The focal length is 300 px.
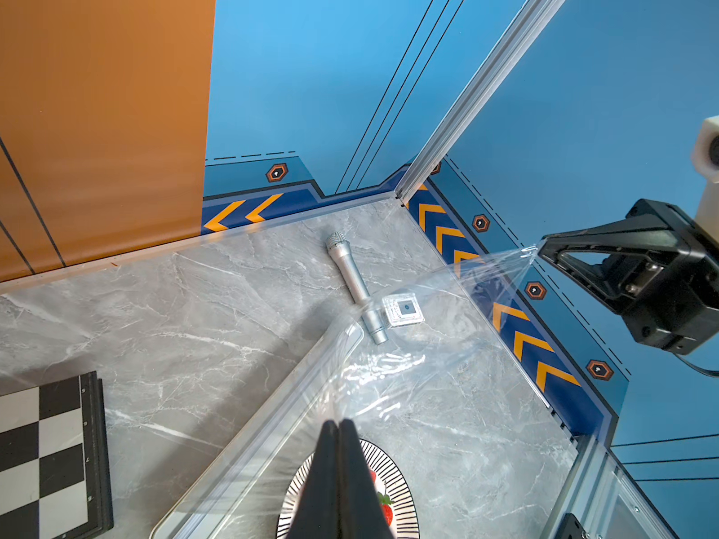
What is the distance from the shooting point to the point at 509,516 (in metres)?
0.542

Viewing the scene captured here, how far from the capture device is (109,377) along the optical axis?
0.378m

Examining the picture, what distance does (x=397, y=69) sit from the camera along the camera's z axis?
53.3 cm

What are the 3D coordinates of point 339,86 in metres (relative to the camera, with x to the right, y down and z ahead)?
(-0.034, -0.279, 0.486)

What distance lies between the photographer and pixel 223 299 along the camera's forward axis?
499 millimetres

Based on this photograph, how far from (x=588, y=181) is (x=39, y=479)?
922 mm

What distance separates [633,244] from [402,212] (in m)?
0.641

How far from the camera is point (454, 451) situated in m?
0.554

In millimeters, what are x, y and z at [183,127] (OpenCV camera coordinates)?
(-232, -174, 380)

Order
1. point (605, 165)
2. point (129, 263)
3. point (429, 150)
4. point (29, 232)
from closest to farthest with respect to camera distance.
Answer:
point (29, 232) → point (129, 263) → point (605, 165) → point (429, 150)

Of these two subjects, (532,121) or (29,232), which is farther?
(532,121)

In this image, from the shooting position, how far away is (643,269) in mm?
244

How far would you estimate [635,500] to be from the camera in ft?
2.268

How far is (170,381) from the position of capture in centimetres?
40.8

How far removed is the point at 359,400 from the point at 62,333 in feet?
1.438

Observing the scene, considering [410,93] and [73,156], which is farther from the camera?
[410,93]

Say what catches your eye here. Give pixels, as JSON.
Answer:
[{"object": "film", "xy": [432, 326]}]

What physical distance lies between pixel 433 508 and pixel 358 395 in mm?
194
